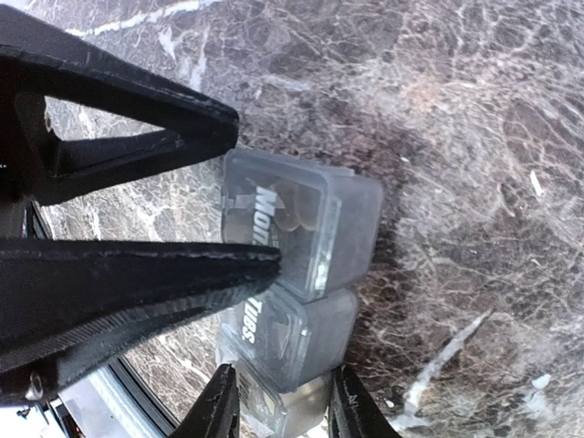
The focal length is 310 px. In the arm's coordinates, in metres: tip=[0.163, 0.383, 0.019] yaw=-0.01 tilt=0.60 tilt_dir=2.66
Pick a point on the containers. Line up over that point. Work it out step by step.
Containers: pixel (342, 237)
Going straight down, the gripper lands at: (284, 378)
Offset right in the picture ≈ 0.020 m
Offset up in the picture ≈ 0.052 m
Picture right, in the arm's axes = (cos(yaw), sin(yaw)) = (cos(-0.01), sin(-0.01)) = (1.000, -0.010)
Picture up, in the arm's axes = (-sin(yaw), cos(yaw)) = (0.010, 1.000)
Move = offset right × picture right + offset up × picture up = 0.020 × (1.000, -0.010) + 0.052 × (0.010, 1.000) = (0.021, 0.052) m
Goal = tip + move = (0.163, 0.383) + (0.021, 0.052) = (0.184, 0.435) m
Length of the move = √(0.021² + 0.052²) = 0.056 m
Lined up to begin with (within 0.02 m)? 0.056 ≥ 0.02, so no
